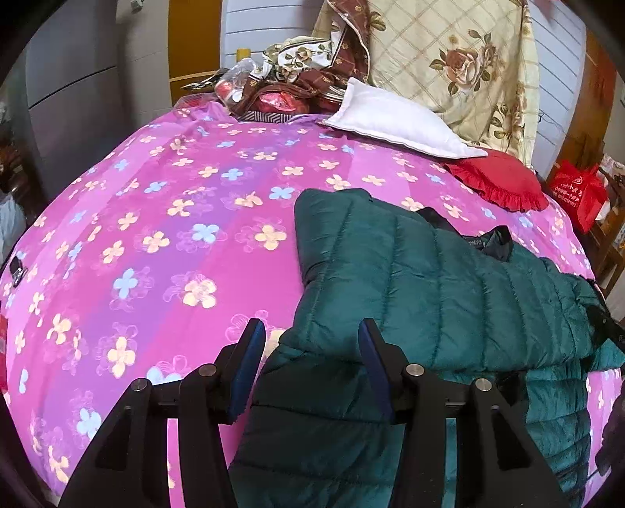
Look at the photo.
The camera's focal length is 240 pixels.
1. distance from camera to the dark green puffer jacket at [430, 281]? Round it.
19 cm
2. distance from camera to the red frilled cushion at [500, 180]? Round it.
43 cm
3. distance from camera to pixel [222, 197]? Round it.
33 cm
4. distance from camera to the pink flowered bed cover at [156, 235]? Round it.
27 cm
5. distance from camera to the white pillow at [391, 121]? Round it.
52 cm
